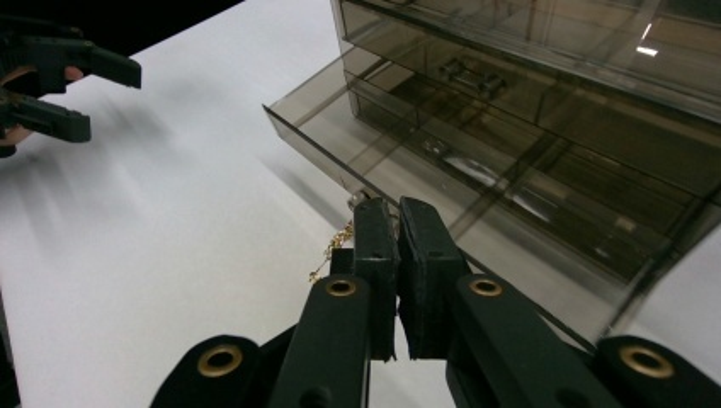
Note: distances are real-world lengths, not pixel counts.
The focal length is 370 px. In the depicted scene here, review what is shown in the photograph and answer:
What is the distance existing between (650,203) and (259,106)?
311 mm

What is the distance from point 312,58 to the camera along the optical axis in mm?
396

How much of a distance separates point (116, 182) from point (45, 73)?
0.10 m

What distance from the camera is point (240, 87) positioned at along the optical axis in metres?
0.38

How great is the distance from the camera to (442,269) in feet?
0.24

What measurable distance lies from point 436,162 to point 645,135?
135 mm

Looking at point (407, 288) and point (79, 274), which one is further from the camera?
point (79, 274)

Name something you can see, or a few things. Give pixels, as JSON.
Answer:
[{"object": "thin gold chain", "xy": [340, 235]}]

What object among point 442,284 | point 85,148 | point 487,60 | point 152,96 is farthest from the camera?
point 152,96

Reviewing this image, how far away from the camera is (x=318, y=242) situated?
0.25 metres

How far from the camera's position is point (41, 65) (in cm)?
29.7

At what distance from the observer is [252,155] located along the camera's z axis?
1.023 feet

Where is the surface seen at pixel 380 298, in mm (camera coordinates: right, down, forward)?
(4, 20, 77)

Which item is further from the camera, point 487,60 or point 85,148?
point 85,148

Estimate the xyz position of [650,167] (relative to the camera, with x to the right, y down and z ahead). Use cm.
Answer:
(11.8, -1.5, 14.9)

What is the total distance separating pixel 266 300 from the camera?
22.5cm

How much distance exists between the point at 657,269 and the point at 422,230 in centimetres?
12.9

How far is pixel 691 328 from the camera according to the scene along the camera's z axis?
18.0 centimetres
